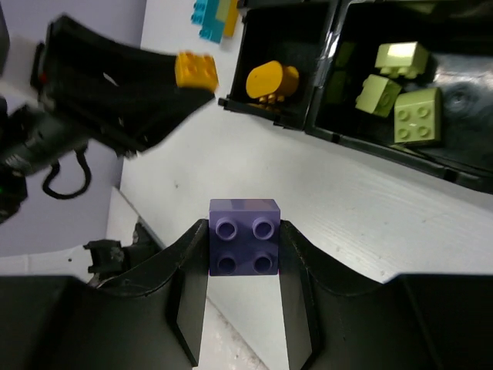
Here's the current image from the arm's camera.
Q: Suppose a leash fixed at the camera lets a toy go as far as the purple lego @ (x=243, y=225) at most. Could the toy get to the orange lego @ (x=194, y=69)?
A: no
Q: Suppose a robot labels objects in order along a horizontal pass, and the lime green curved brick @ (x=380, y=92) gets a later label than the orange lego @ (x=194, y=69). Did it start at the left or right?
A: left
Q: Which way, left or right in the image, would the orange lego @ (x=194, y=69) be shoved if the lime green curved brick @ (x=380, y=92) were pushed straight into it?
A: left
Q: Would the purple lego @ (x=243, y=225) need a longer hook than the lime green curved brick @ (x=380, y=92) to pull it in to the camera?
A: no
